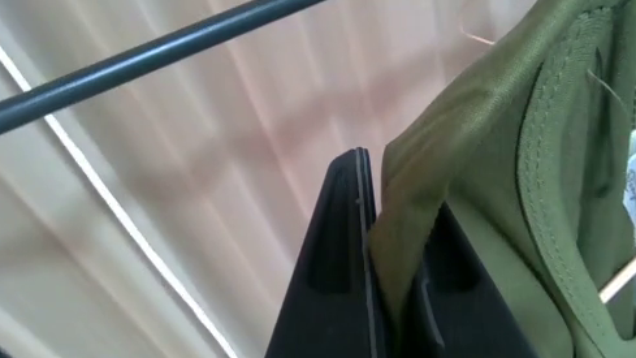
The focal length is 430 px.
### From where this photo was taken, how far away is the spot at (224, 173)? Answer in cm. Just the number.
70.0

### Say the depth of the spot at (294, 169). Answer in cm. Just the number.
77.1

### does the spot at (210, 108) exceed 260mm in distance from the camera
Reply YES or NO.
YES

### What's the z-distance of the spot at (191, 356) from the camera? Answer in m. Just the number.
0.868

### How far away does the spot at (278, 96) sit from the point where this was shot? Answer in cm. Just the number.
69.0

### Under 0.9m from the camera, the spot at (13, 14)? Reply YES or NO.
YES

